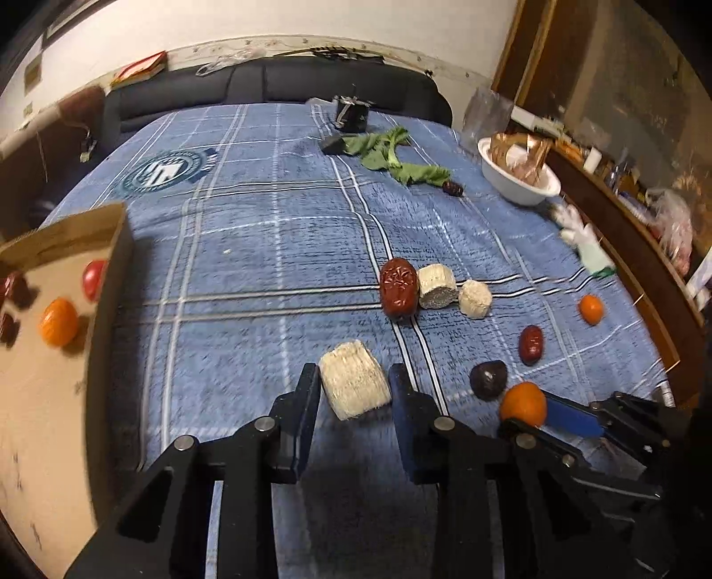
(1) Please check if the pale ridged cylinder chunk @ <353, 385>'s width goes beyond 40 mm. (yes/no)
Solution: no
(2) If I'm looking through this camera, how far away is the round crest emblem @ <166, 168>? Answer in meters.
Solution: Looks like 0.262 m.
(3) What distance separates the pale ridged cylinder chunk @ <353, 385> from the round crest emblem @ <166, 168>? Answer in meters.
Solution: Straight line: 0.354 m.
